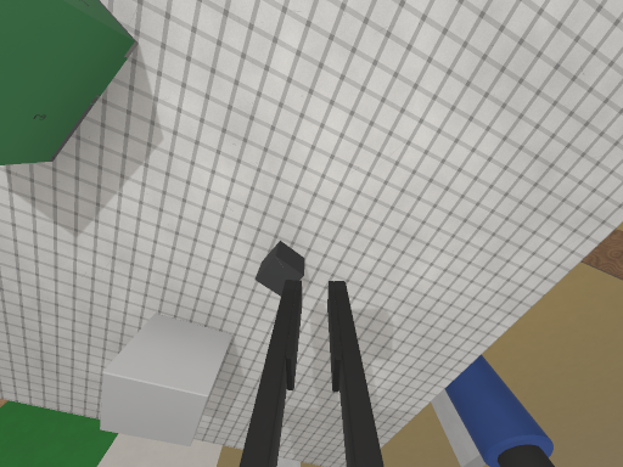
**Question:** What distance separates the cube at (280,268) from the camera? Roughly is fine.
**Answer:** 6 inches

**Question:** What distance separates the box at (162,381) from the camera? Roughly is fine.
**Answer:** 7 inches

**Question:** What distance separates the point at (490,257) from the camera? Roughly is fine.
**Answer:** 8 inches

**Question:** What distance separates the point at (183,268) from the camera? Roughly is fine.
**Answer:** 8 inches

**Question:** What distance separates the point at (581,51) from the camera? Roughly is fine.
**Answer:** 5 inches

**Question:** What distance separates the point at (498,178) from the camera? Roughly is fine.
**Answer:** 7 inches

